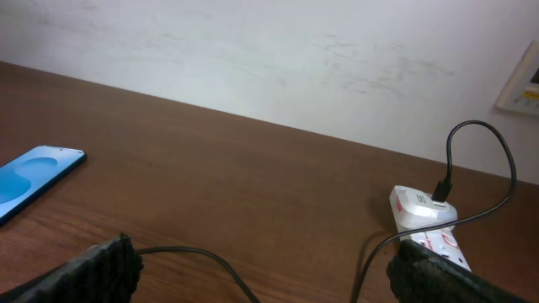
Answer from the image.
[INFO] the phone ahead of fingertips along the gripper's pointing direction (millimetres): 232
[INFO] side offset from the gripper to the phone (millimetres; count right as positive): -308
